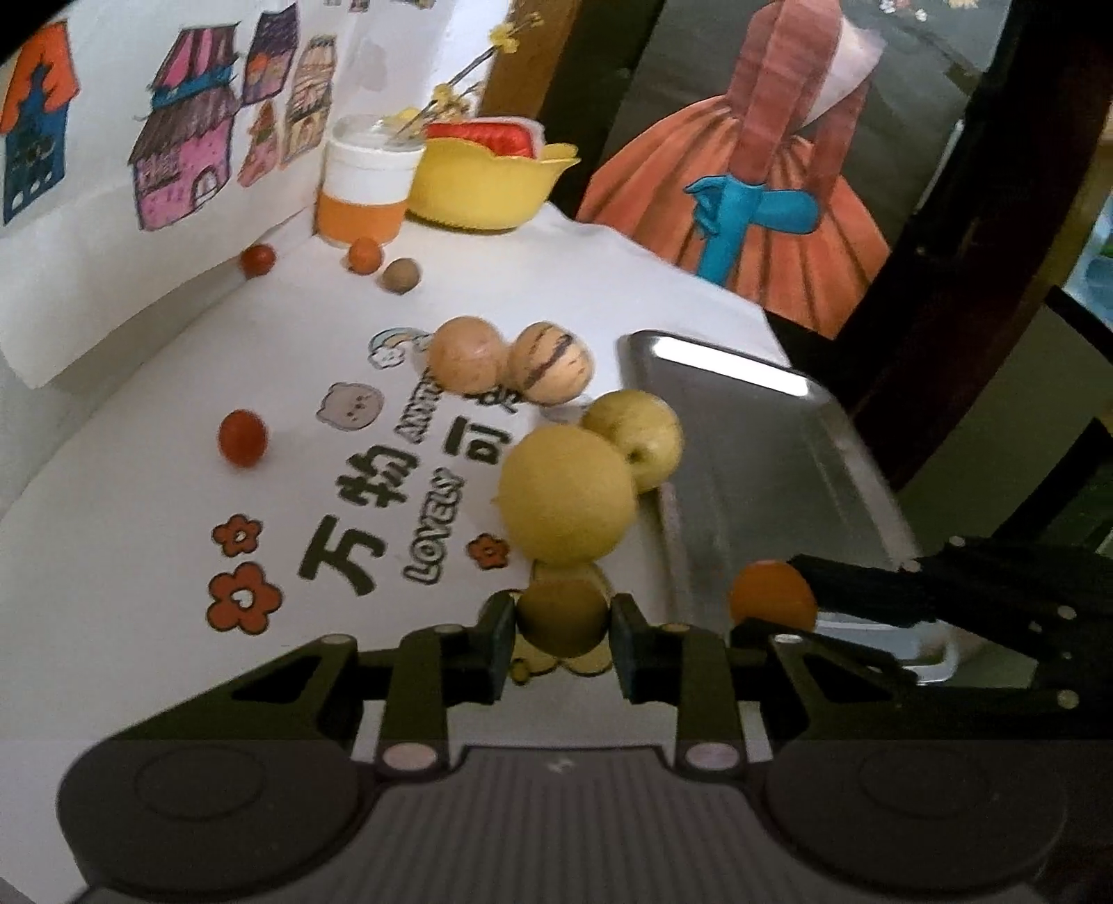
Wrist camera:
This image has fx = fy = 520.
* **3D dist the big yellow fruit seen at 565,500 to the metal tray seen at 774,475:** 0.201m
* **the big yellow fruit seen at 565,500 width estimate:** 0.056m
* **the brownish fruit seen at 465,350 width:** 0.044m
